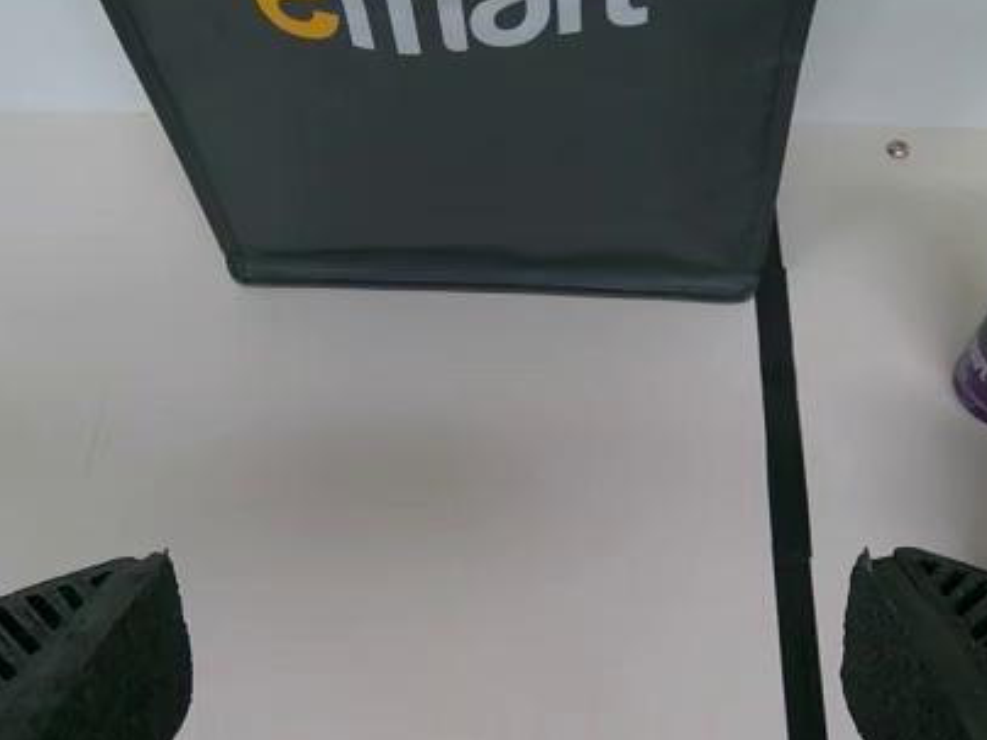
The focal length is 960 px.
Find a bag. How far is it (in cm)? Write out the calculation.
Location: (396, 108)
Edge pixels: (157, 114), (790, 114)
Span in the image = 790 - 157 = 633 px
True span: about 28.3 cm
Depth = focal length * true span / span in the image = 960 * 28.3 / 633 = 42.9 cm
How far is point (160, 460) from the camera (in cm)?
48.7
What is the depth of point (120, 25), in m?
0.386
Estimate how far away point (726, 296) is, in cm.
52.9
